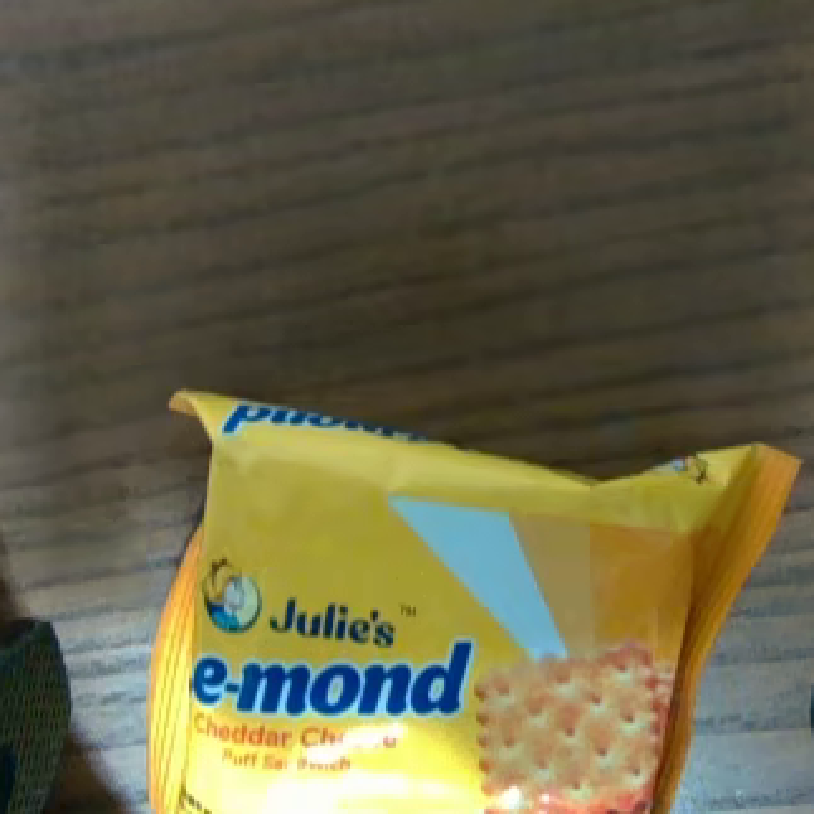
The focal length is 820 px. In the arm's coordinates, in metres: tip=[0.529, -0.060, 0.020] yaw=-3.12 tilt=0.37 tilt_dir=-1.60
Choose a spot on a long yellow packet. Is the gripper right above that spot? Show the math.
Long yellow packet: pixel (447, 606)
Spot straight below the gripper: (426, 661)
Error right in the picture: about 0.002 m
Error up in the picture: about 0.006 m
Picture right, in the arm's axes = (cos(yaw), sin(yaw)) = (cos(-3.12), sin(-3.12)) = (-1.000, -0.022)
Picture up, in the arm's axes = (-sin(yaw), cos(yaw)) = (0.022, -1.000)
Move = error right * picture right + error up * picture up = 0.002 * (-1.000, -0.022) + 0.006 * (0.022, -1.000) = (-0.002, -0.006) m
Target = tip + move = (0.529, -0.060) + (-0.002, -0.006) = (0.527, -0.066) m
Distance to move = sqrt((-0.002)^2 + (-0.006)^2) = 0.006 m
Lined up (within 0.02 m)? 0.006 < 0.02, so yes
